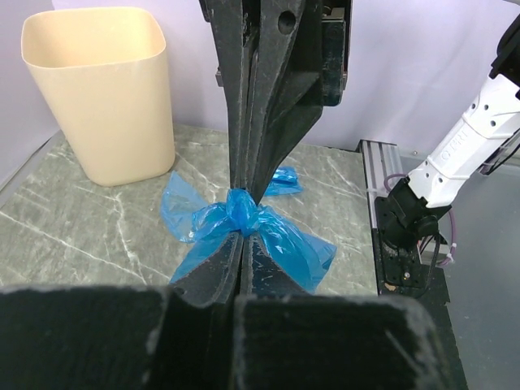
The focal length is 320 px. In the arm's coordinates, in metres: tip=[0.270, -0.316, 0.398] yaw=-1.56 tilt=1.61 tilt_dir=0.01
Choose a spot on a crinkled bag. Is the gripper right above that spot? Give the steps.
Crinkled bag: pixel (302, 253)
Going straight down, the gripper lands at: (246, 234)
Gap right in the image ≈ 0.029 m
Gap up in the image ≈ 0.001 m
Image right, in the arm's axes = (cos(yaw), sin(yaw)) = (cos(-1.56), sin(-1.56)) = (0.011, -1.000)
Image up, in the arm's axes = (-sin(yaw), cos(yaw)) = (1.000, 0.011)
Move = gap right × image right + gap up × image up = 0.029 × (0.011, -1.000) + 0.001 × (1.000, 0.011) = (0.001, -0.029) m
New position = tip + move = (0.270, -0.316) + (0.001, -0.029) = (0.271, -0.345) m
Length of the move = √(0.001² + (-0.029)²) = 0.029 m
Lined up (within 0.02 m)? 0.029 ≥ 0.02, so no
